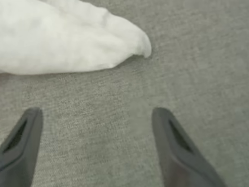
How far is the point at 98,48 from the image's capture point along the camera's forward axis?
15.5 centimetres

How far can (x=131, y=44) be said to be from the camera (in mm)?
158

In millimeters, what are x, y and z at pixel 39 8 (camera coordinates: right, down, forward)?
(-49, -49, 154)

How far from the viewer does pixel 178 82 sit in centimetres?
16.0

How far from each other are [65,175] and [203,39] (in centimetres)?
11.2

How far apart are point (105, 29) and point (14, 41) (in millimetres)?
53

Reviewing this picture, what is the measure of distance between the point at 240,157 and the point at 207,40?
68mm

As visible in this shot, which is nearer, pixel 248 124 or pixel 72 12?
pixel 248 124

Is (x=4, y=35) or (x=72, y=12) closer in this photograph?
(x=4, y=35)

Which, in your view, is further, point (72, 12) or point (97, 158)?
point (72, 12)

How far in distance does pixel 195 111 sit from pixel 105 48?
0.198 feet

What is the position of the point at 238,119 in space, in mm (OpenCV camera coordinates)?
(59, 14, 151)

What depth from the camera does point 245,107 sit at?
15.3cm

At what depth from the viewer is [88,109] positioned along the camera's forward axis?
0.157 m

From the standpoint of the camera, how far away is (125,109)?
0.156 metres

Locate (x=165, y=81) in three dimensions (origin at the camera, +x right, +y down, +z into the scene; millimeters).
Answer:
(23, -7, 160)

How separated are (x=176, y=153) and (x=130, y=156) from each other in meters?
0.064

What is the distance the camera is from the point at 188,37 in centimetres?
17.0

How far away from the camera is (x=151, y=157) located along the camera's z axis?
14.6 centimetres

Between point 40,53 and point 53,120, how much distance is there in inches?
1.52

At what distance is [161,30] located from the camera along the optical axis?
0.173 m
